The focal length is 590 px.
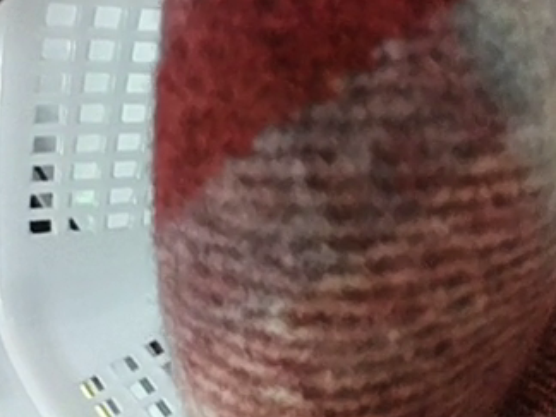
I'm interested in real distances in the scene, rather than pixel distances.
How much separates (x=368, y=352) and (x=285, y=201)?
0.046ft

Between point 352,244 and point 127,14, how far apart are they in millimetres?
137

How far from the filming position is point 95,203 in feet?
0.628

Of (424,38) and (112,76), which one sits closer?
(424,38)

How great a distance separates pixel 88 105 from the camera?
17.0cm

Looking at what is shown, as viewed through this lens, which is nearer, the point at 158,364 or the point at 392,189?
the point at 392,189

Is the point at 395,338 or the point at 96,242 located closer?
the point at 395,338

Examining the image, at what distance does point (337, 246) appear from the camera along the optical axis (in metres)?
0.045

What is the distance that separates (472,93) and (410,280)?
16mm

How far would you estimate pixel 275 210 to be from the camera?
1.79 inches

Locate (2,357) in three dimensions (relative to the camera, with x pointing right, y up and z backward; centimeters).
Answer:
(-27.4, -15.0, -53.4)

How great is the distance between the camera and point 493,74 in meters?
0.045

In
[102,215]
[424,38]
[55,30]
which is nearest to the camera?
[424,38]

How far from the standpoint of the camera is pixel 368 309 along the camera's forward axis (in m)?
0.046

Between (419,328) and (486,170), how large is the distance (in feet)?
0.047

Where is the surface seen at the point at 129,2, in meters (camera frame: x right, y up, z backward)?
(-0.043, 0.058, -0.158)

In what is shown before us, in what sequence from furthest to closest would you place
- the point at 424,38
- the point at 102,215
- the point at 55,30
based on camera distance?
the point at 102,215 > the point at 55,30 > the point at 424,38

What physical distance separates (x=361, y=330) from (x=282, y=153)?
0.015m

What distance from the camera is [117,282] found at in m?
0.207

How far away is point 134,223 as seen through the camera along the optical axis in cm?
20.3

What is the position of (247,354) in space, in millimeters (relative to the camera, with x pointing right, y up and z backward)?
(-3, -12, -48)

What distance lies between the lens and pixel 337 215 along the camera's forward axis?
0.045 metres

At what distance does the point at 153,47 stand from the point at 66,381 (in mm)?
114
